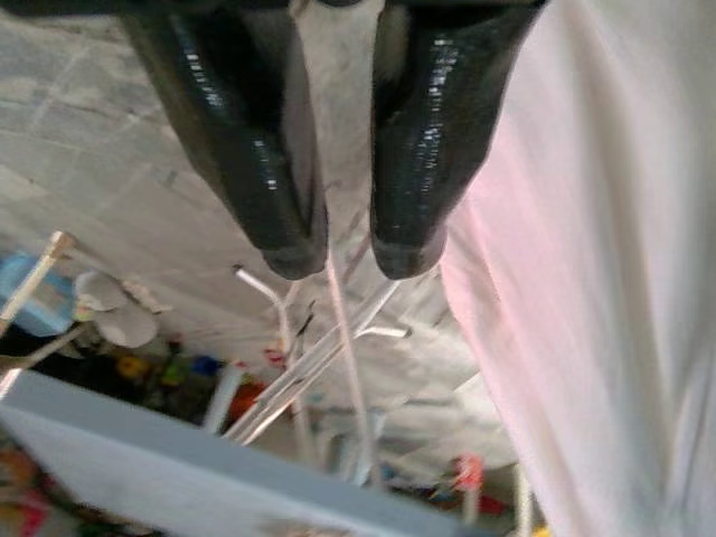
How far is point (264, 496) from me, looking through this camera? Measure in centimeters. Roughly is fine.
Roughly 53 centimeters.
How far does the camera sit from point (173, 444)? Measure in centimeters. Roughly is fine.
Roughly 51 centimeters.
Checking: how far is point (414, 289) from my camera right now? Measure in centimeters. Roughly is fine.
Roughly 134 centimeters.
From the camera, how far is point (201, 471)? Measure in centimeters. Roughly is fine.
Roughly 51 centimeters.
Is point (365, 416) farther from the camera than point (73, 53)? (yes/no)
No.
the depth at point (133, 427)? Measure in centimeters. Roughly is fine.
Roughly 50 centimeters.
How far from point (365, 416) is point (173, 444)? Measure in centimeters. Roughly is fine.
Roughly 38 centimeters.
